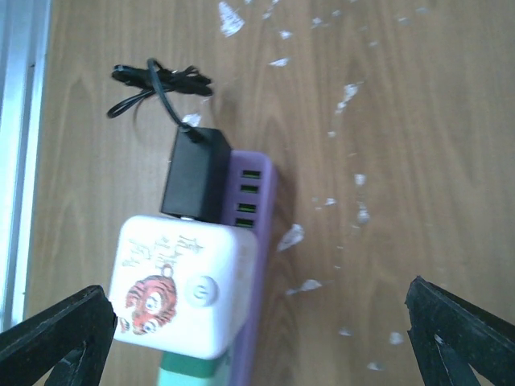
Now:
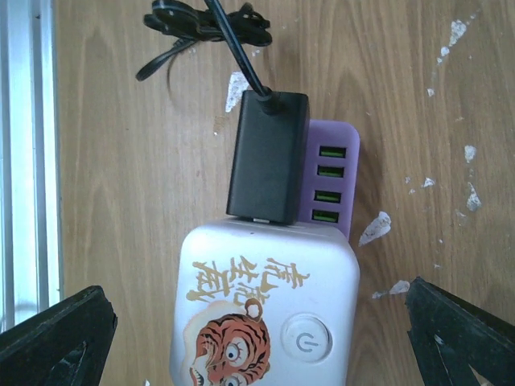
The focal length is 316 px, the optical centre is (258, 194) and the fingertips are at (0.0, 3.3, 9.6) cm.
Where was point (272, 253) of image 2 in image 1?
[182, 231]
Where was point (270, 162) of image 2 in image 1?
[192, 176]
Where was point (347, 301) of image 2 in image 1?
[230, 263]
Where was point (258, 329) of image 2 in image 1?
[170, 285]
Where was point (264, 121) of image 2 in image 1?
[189, 147]
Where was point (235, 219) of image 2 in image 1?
[166, 215]
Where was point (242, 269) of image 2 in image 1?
[161, 243]
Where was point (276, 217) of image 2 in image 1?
[194, 213]
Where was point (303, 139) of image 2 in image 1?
[219, 161]
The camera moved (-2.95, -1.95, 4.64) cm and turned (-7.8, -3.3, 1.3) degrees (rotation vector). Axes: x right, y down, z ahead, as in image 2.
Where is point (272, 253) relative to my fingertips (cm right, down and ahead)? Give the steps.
Same point in image 1: (182, 231)
Lens distortion: small
With the camera's turn undone = (182, 231) rotated by (7.8, 3.3, -1.3) degrees = (202, 189)
Parallax in x = 202 - 272 = -70 px
Pixels from centre = 202 - 258 = -56 px
Depth = (focal length · move right - pixels from centre · move ahead) / parallax = (316 · (-2.95) - (-56) · 4.64) / (-70) = (-932.2 - (-259.84)) / (-70) = -672.36 / (-70) = 9.6 cm
Right of the camera = (x - centre x) · depth / focal length = (272 - 258) · 9.6 / 316 = 0.4 cm
Down from the camera = (y - centre y) · depth / focal length = (253 - 194) · 9.6 / 316 = 1.8 cm
Offset = (right, down, depth) - fingertips = (0.4, 1.8, 9.6) - (0.0, 3.3, 9.6) = (0.4, -1.5, 0.0) cm
Between the fingers? maybe
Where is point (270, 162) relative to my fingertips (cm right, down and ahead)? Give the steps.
Same point in image 1: (192, 176)
Lens distortion: small
With the camera's turn undone = (192, 176) rotated by (7.8, 3.3, -1.3) degrees = (209, 134)
Parallax in x = 209 - 270 = -61 px
Pixels from centre = 209 - 258 = -49 px
Depth = (focal length · move right - pixels from centre · move ahead) / parallax = (316 · (-2.95) - (-49) · 4.64) / (-61) = (-932.2 - (-227.36)) / (-61) = -704.84 / (-61) = 11.6 cm
Right of the camera = (x - centre x) · depth / focal length = (270 - 258) · 11.6 / 316 = 0.4 cm
Down from the camera = (y - centre y) · depth / focal length = (162 - 194) · 11.6 / 316 = -1.2 cm
Offset = (right, down, depth) - fingertips = (0.4, -1.2, 11.6) - (0.0, 3.3, 9.6) = (0.4, -4.5, 2.0) cm
Between the fingers? no
